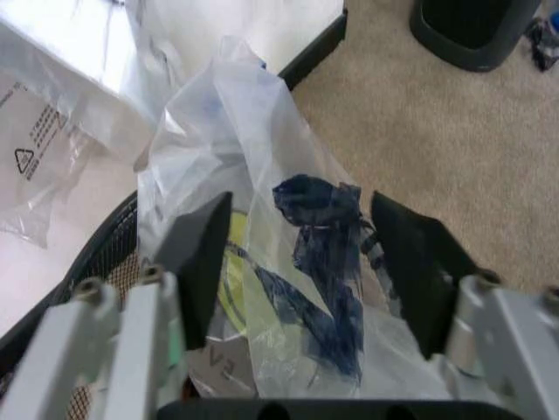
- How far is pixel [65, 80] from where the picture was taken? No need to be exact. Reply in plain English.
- The distance between the camera and pixel [65, 80] comes out to 21 cm.
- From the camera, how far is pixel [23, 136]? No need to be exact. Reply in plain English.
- From the lens, pixel [23, 136] is about 25 cm away.
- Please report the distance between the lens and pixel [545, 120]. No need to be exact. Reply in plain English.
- The range from the camera to pixel [545, 120] is 56 cm.
